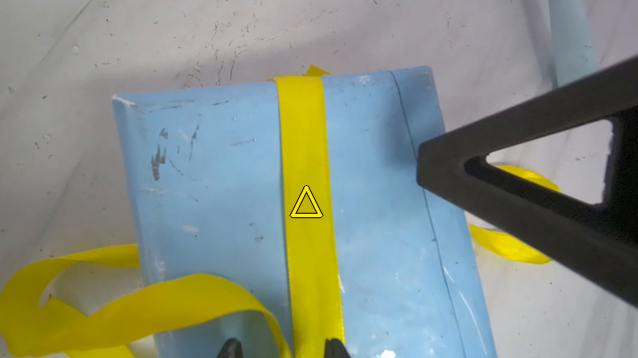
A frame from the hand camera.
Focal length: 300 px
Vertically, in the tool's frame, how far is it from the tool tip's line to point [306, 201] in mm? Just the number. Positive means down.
-32
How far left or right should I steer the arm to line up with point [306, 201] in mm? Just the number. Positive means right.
7
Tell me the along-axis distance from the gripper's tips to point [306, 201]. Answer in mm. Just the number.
38
